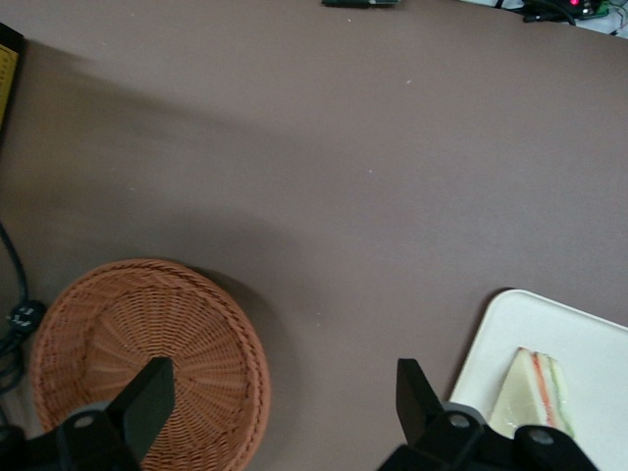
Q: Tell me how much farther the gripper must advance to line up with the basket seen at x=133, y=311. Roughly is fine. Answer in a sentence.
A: Depth-wise, along the approach, the basket seen at x=133, y=311 lies in front of the fingers by 30cm.
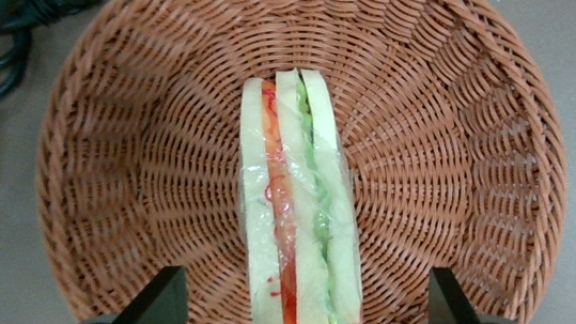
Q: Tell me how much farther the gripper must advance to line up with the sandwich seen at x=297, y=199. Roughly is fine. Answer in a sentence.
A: Depth-wise, along the approach, the sandwich seen at x=297, y=199 lies in front of the fingers by 3cm.
